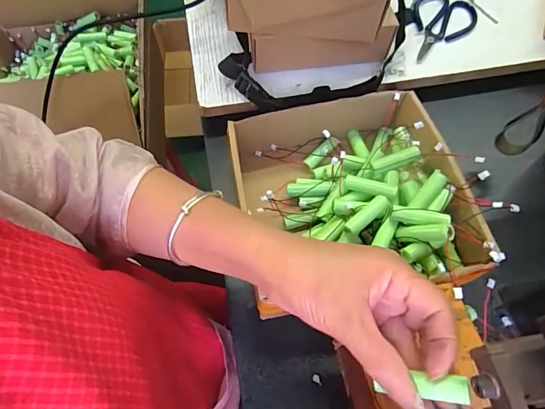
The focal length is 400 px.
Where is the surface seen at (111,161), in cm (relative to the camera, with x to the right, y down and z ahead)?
(-13.3, -3.6, 31.8)

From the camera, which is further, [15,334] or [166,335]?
[166,335]

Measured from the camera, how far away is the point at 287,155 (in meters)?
0.462

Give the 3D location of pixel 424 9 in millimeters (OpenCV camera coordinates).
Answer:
(200, -260, 540)

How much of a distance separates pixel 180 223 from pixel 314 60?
0.291 m

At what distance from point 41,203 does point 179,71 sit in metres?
1.441

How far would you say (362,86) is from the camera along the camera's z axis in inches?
17.98

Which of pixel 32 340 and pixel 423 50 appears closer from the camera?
pixel 32 340

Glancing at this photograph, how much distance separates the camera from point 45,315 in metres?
0.201

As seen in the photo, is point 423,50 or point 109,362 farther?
point 423,50

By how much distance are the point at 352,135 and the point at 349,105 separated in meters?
0.042

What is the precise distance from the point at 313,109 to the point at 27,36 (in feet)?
2.148

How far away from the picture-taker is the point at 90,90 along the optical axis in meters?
0.551

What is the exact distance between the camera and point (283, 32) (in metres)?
0.426

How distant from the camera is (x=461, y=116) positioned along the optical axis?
0.520 m

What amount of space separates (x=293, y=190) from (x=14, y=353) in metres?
0.298

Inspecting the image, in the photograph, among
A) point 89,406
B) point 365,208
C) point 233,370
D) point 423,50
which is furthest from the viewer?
point 423,50

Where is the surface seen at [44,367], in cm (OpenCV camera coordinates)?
(-11.1, 7.9, 18.8)

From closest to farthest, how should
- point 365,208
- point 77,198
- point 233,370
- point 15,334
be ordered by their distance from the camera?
1. point 15,334
2. point 77,198
3. point 365,208
4. point 233,370

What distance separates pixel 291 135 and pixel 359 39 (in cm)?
12.3

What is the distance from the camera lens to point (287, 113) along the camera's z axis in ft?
1.414

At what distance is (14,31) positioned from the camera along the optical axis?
0.739m

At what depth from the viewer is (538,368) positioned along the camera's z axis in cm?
18.9
